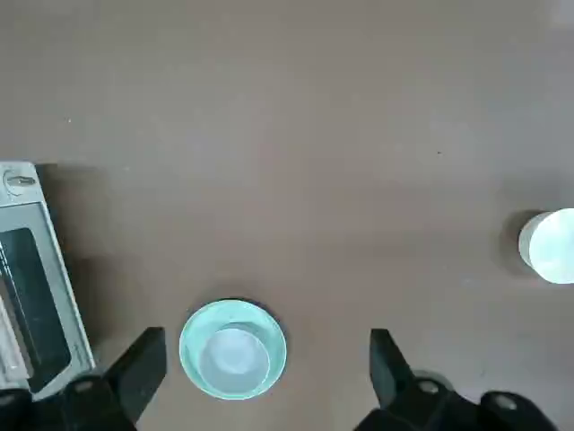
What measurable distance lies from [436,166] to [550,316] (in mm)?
335

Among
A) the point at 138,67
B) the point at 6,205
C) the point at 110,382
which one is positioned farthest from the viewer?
the point at 138,67

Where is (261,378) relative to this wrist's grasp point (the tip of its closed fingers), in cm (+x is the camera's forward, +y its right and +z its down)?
(44.0, -3.8, 22.1)

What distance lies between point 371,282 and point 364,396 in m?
0.216

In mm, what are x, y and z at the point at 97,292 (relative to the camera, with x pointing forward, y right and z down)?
(613, -339, 127)

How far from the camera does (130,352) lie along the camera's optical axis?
0.118 meters

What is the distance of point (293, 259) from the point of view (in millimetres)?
597

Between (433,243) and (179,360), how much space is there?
49.4 centimetres

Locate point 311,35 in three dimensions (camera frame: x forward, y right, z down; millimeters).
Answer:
(546, 37, -292)

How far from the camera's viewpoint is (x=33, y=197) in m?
0.532

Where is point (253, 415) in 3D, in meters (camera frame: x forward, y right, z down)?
(0.640, -0.065, 0.360)

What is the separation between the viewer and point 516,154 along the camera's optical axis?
1.850ft

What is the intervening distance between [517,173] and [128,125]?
2.117ft

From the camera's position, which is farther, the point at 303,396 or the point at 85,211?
the point at 303,396

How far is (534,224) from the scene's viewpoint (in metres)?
0.551

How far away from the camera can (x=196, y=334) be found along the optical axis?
0.610m

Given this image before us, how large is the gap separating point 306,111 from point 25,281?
1.593 feet

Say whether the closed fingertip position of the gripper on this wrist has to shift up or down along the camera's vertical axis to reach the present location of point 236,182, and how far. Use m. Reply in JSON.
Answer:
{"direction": "up", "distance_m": 0.113}

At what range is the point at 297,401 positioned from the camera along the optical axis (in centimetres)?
63.4

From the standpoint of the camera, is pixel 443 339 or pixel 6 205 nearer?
pixel 6 205

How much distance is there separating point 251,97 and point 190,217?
0.733 feet

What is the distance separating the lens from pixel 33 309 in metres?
0.494

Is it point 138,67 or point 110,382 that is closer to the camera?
point 110,382

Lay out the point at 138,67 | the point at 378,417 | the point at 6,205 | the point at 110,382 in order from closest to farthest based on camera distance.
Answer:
the point at 378,417 < the point at 110,382 < the point at 6,205 < the point at 138,67

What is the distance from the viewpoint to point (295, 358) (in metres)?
0.622

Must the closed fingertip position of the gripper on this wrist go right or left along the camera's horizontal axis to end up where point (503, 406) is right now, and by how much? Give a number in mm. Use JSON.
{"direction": "right", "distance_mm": 63}

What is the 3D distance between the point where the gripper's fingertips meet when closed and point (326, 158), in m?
0.448
